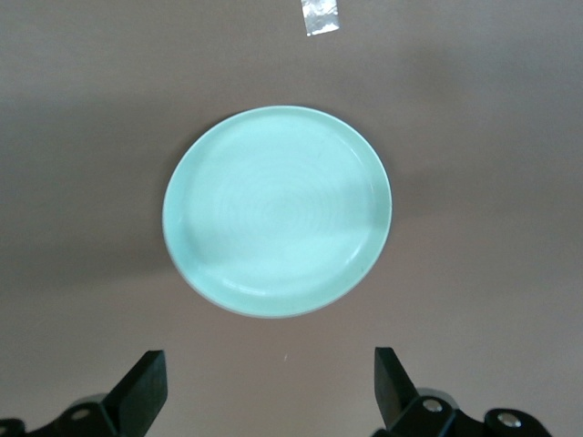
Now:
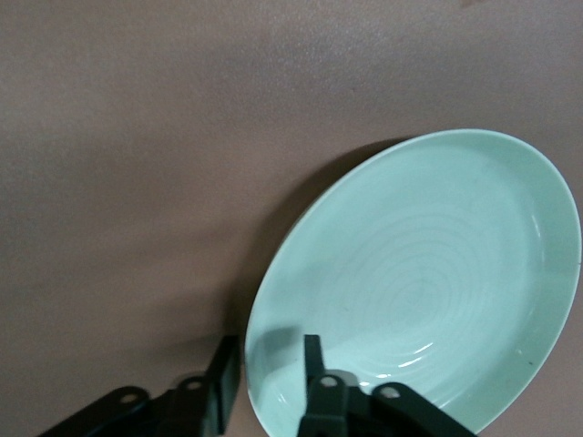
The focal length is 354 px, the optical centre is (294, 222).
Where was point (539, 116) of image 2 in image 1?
[368, 106]
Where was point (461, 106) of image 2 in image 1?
[308, 94]
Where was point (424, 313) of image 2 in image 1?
[288, 221]
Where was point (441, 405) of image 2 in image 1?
[303, 288]
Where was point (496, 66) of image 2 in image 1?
[332, 72]
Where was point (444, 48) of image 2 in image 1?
[295, 59]
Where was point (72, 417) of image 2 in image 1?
on the gripper
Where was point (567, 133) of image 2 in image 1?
[391, 119]
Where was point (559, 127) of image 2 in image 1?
[384, 114]
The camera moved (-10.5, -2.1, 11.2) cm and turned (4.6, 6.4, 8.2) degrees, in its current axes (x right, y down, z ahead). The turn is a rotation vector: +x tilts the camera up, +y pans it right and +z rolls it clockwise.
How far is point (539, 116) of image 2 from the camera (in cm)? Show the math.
Same point in image 1: (368, 106)
Lens distortion: small
With the camera's turn undone = (368, 106) rotated by (-4.6, -6.4, -8.2) degrees = (312, 132)
Disparity in x = 312 - 539 = -227 px
Pixels from centre = 312 - 294 = 18 px
Depth = (focal length * move right - pixels from centre * move ahead) / disparity = (354 * (-10.5) - 18 * 11.2) / (-227) = (-3717 - 201.6) / (-227) = -3918.6 / (-227) = 17.3 cm
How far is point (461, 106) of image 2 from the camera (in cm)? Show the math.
Same point in image 1: (308, 94)
Lens distortion: small
With the camera's turn undone = (308, 94) rotated by (-4.6, -6.4, -8.2) degrees = (253, 127)
Disparity in x = 253 - 461 = -208 px
Pixels from centre = 253 - 294 = -41 px
Depth = (focal length * move right - pixels from centre * move ahead) / disparity = (354 * (-10.5) - (-41) * 11.2) / (-208) = (-3717 - (-459.2)) / (-208) = -3257.8 / (-208) = 15.7 cm
